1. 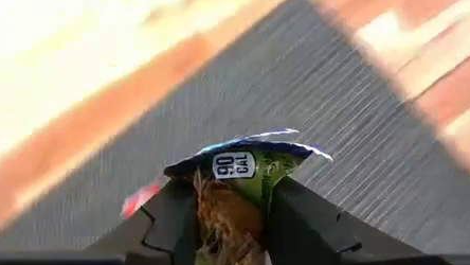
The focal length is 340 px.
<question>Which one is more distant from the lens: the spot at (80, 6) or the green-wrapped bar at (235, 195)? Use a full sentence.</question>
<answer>Comparing how far the spot at (80, 6) and the green-wrapped bar at (235, 195) are from the camera, the farther is the spot at (80, 6).</answer>
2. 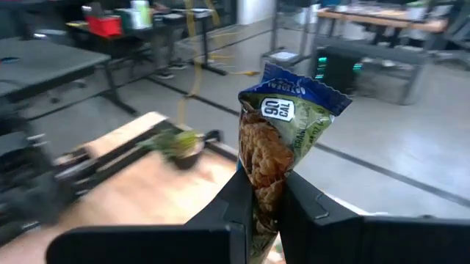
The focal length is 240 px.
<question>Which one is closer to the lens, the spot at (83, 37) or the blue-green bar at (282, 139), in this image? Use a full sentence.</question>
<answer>Between the spot at (83, 37) and the blue-green bar at (282, 139), the one closer to the camera is the blue-green bar at (282, 139).</answer>
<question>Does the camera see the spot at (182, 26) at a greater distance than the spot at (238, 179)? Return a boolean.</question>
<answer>True</answer>
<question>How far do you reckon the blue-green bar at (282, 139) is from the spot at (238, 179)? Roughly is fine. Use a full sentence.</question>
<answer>The actual distance between the blue-green bar at (282, 139) and the spot at (238, 179) is close to 2 cm.</answer>
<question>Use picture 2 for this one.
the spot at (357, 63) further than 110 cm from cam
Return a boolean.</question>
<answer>True</answer>
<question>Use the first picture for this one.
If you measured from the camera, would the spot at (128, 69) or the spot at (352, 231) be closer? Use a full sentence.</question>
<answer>Looking at the spot at (128, 69) and the spot at (352, 231), the camera sits closer to the spot at (352, 231).</answer>
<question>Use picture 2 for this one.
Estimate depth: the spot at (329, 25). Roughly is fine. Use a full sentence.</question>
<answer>The range from the camera to the spot at (329, 25) is 283 cm.</answer>
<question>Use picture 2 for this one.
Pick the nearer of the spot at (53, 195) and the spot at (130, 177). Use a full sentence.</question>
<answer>For the spot at (53, 195) versus the spot at (130, 177), closer to the camera is the spot at (53, 195).</answer>
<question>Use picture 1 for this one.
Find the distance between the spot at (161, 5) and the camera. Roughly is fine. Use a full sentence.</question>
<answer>The spot at (161, 5) has a depth from the camera of 34 cm.</answer>
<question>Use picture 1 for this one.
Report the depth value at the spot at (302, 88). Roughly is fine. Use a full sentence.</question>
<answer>The spot at (302, 88) has a depth from the camera of 36 cm.</answer>
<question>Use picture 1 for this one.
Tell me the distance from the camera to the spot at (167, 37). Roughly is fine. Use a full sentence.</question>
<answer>The camera sees the spot at (167, 37) at a depth of 34 cm.</answer>
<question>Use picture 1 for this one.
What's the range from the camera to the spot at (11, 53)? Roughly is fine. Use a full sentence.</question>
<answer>The estimated depth of the spot at (11, 53) from the camera is 31 cm.</answer>
